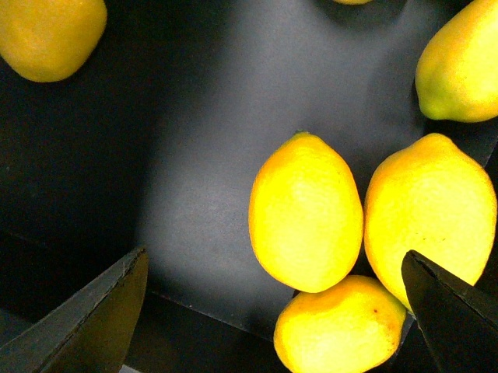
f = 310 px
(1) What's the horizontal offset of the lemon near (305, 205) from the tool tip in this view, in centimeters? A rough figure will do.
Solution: right: 2 centimeters
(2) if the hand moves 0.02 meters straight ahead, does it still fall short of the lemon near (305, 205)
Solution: yep
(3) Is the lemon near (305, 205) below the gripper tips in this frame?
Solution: nope
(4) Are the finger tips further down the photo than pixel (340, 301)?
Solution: nope
